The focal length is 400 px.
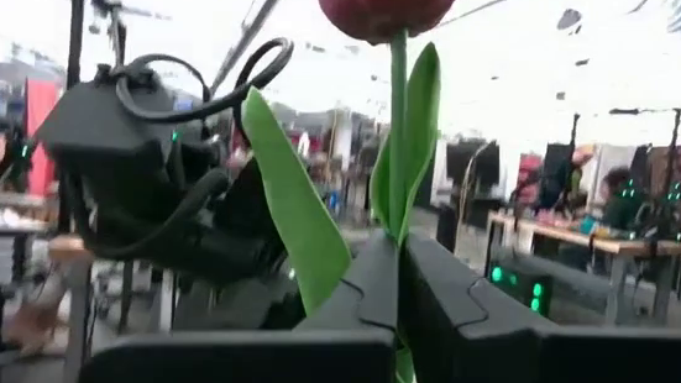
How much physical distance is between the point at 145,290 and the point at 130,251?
9.577 feet

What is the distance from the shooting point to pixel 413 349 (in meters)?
0.084

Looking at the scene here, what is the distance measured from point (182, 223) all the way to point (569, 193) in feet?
12.941

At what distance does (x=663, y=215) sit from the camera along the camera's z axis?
9.551ft

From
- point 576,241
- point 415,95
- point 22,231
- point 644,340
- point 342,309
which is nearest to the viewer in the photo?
point 644,340

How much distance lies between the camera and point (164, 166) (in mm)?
232

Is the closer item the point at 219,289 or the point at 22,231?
the point at 219,289

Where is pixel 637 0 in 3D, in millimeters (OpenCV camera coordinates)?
(2310, -1485, 2982)

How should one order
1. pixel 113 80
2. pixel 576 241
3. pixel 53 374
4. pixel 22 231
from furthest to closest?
pixel 576 241 > pixel 53 374 > pixel 22 231 > pixel 113 80

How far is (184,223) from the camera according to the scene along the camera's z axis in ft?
0.824

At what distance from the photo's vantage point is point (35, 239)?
5.199 ft

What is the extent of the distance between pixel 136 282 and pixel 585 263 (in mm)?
3308

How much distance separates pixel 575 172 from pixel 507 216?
0.740 meters

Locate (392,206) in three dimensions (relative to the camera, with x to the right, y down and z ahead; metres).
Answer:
(0.013, 0.004, 0.100)

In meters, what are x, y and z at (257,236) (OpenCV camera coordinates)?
(-0.053, 0.029, 0.260)

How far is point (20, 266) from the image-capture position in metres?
1.561

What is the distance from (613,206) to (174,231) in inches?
138.50

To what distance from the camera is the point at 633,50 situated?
3607mm

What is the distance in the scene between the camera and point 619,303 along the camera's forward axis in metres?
2.681

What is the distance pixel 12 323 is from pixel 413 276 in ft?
8.850

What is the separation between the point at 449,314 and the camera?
0.062 meters

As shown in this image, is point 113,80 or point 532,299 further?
point 532,299

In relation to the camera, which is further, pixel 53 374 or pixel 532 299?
pixel 532 299
